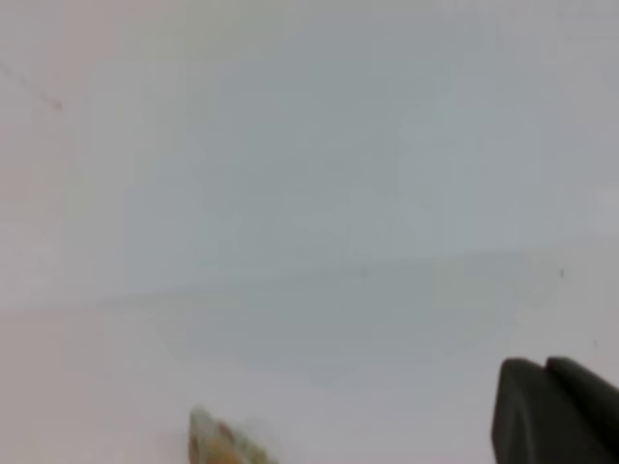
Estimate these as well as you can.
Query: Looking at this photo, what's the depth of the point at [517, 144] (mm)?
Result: 615 millimetres.
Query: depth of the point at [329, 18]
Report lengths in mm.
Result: 535 millimetres.
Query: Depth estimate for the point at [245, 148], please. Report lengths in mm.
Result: 593 millimetres.
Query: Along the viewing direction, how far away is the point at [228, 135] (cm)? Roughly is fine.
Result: 58 centimetres.
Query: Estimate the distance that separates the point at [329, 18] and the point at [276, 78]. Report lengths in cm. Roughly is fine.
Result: 7 centimetres.
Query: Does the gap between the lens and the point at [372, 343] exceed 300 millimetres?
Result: Yep.
